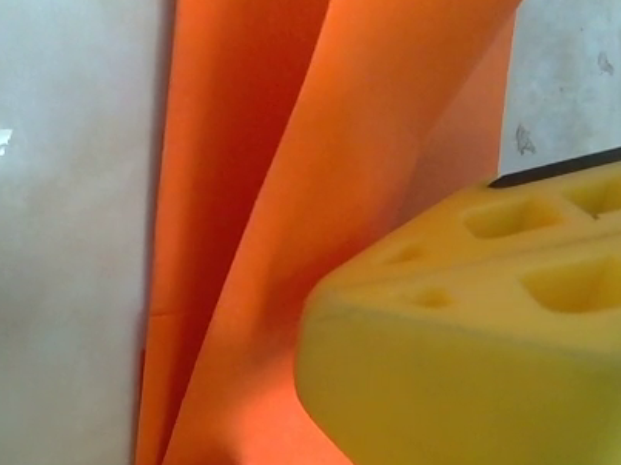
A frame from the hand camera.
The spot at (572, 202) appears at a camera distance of 0.079 meters.
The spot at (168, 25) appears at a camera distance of 0.074 meters.
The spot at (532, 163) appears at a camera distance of 0.159 meters.
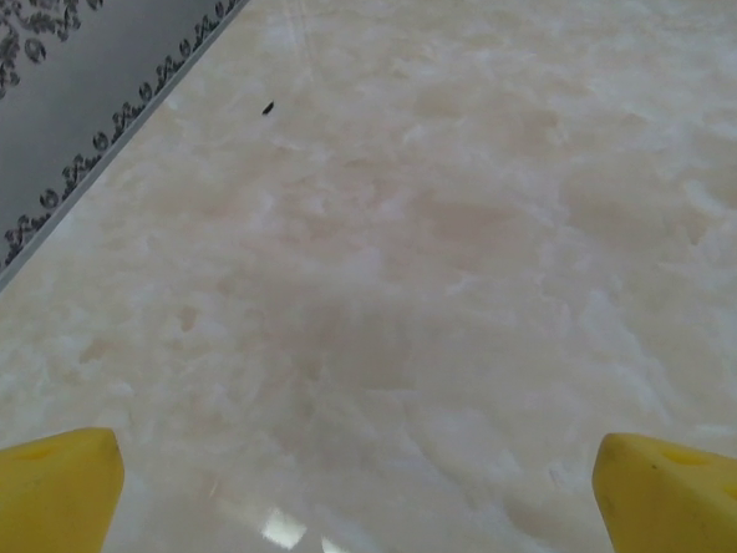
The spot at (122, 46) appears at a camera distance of 0.354 meters.
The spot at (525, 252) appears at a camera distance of 0.246 meters.
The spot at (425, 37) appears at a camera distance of 0.342 meters.
